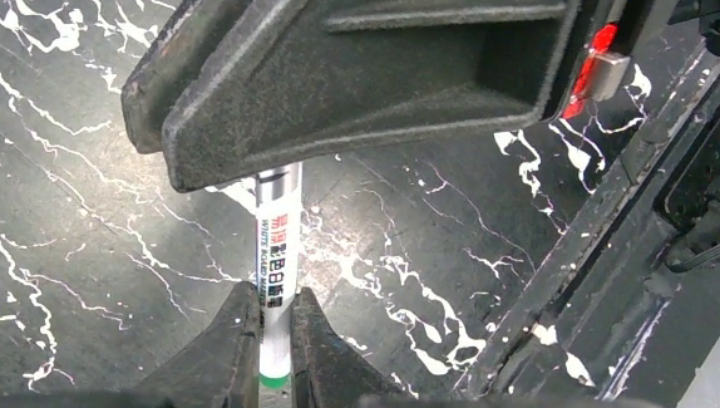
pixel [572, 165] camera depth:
0.402 metres
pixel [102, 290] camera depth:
0.278 metres
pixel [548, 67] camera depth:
0.115 metres
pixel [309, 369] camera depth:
0.085 metres
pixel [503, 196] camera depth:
0.379 metres
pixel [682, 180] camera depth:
0.431 metres
